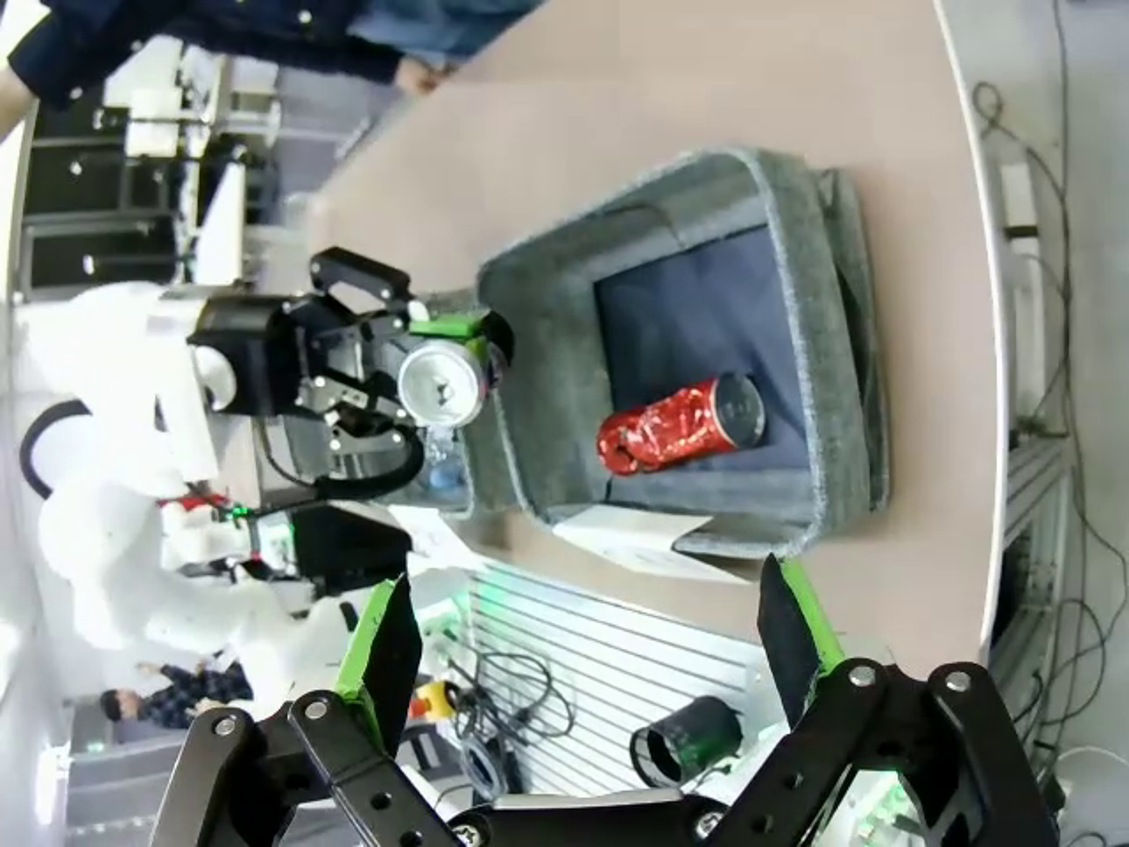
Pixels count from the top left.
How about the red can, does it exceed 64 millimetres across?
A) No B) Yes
A

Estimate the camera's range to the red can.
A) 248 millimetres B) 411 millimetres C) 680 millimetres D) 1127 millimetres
B

